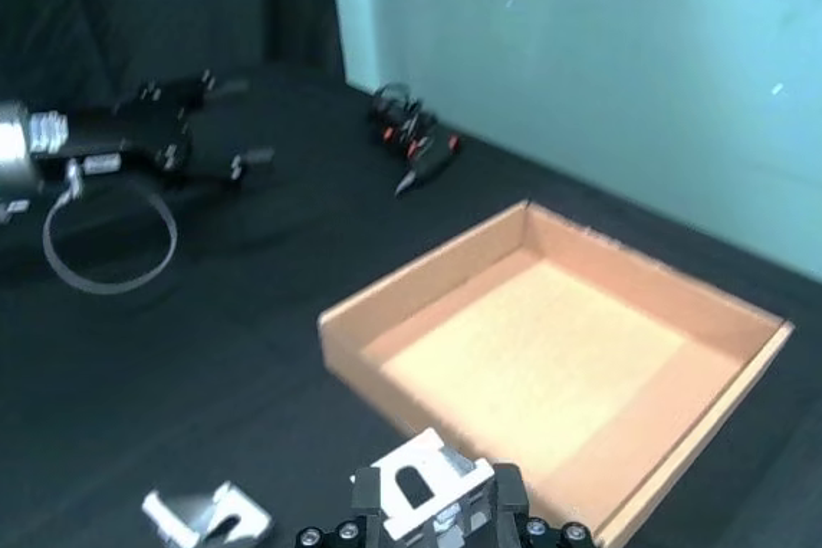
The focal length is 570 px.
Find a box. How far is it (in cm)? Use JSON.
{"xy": [553, 350], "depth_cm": 37.6}
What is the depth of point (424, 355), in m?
0.374
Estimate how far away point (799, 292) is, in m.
0.418
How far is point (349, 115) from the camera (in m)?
0.686
